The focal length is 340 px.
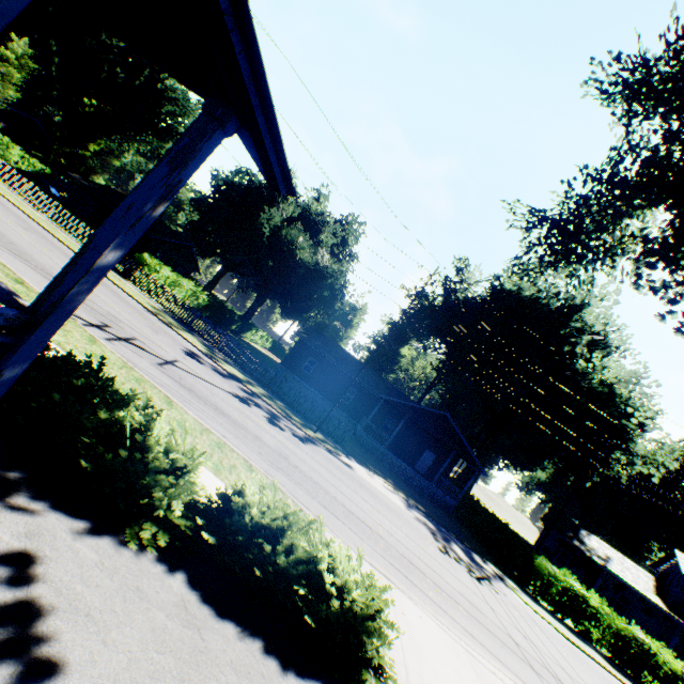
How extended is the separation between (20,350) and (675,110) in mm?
16659

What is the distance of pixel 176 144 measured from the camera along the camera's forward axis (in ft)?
9.78

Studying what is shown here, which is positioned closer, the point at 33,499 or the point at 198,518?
the point at 33,499

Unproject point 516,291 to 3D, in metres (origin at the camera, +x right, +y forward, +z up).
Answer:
(24.84, 48.62, 7.22)

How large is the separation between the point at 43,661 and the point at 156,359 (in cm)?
1006

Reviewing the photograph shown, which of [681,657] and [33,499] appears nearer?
[33,499]

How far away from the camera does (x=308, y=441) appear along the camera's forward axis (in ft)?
54.1

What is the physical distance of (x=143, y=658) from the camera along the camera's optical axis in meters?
3.19

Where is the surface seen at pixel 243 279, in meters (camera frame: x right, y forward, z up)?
(-19.58, 67.75, 12.39)

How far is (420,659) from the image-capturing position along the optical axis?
6211mm

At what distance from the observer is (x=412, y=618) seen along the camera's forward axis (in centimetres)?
743

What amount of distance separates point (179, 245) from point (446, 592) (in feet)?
137

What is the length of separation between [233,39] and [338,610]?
6.22m

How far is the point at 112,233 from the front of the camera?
2.88 metres

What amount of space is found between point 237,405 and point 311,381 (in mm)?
21629

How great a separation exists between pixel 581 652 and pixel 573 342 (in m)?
36.5

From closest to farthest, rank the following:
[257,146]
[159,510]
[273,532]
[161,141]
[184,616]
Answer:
[257,146], [184,616], [159,510], [273,532], [161,141]

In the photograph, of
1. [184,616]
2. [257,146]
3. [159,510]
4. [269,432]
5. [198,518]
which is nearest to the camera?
[257,146]

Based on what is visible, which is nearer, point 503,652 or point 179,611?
point 179,611

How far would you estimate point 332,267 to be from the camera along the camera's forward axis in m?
44.1

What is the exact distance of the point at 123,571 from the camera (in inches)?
151

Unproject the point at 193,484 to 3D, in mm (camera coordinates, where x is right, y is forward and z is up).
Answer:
(-2134, 4930, -2057)

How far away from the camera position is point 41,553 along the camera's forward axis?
134 inches
